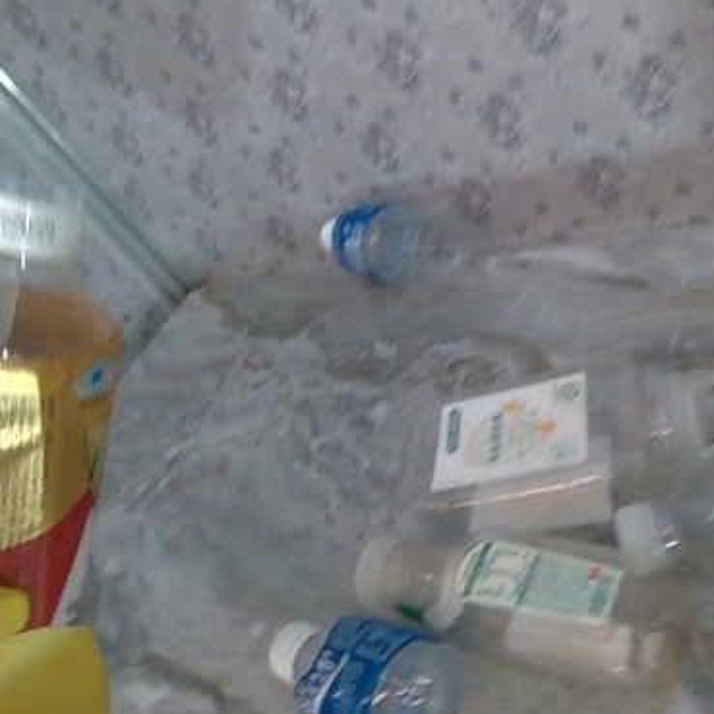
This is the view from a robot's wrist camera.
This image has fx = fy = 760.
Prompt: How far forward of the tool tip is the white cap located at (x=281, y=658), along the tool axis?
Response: roughly 21.4 cm

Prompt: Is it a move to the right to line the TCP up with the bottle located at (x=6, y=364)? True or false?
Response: false

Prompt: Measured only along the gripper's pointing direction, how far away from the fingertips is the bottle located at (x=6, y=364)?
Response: roughly 15.0 cm

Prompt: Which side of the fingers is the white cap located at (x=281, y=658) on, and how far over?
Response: 9.4 cm left

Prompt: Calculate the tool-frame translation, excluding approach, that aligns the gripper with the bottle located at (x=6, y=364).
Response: 14.9 cm left, then 2.9 cm down

